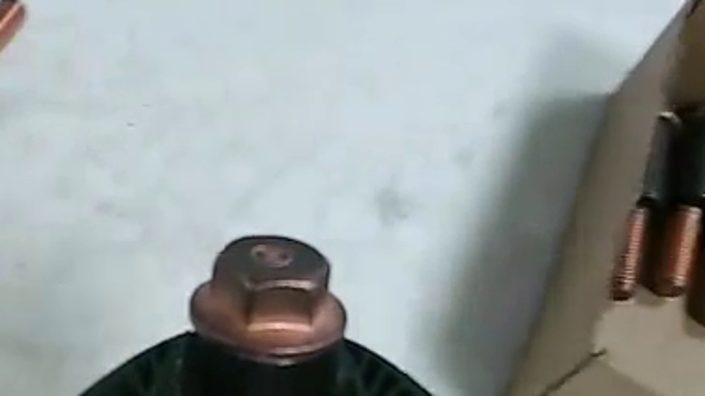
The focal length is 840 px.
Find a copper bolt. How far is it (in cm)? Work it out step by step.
Location: (681, 241)
Opposite edges: (669, 295), (689, 205)
Size in the image = sqrt((689 - 669)^2 + (295 - 205)^2) = 92 px
Real size ≈ 2.9 cm
Depth = focal length * real size / size in the image = 840 * 2.9 / 92 = 26.5 cm
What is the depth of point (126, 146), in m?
0.253
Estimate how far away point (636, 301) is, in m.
0.255
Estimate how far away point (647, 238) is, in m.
0.263
